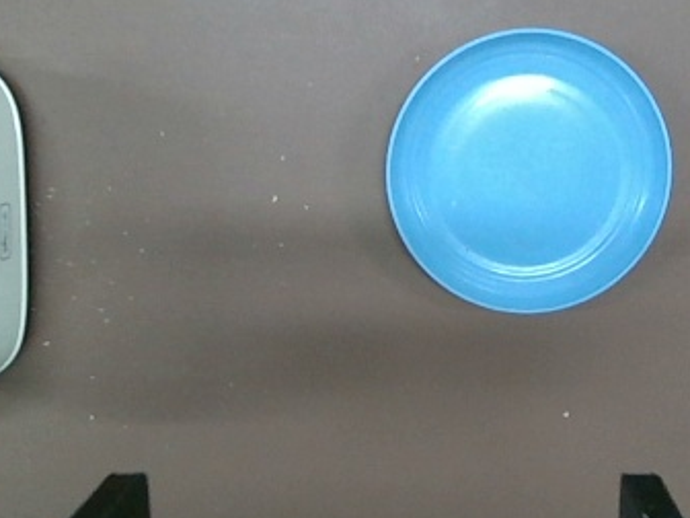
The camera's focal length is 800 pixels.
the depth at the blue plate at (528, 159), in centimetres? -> 56.8cm
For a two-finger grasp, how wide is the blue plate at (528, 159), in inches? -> 7.9in
